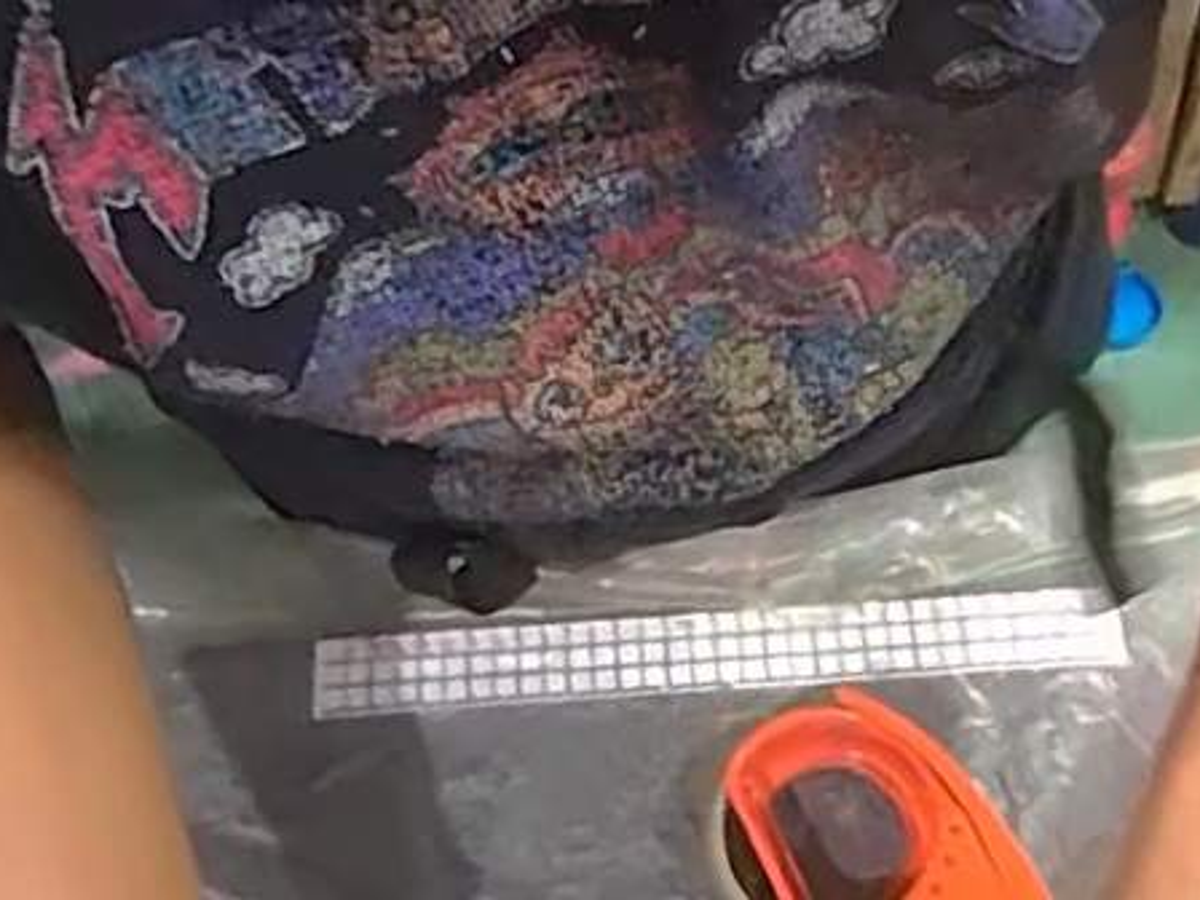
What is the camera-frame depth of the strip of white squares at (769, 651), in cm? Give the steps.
Opposite edges: (314, 676), (1123, 625)
Real size across the line of sight ≈ 32.5 cm
Size in the image = √((1123 − 314)² + (676 − 625)²) = 811 px
Focal length ≈ 1500 px
Depth = focal length × real size / size in the image = 1500 × 32.5 / 811 = 60.1 cm
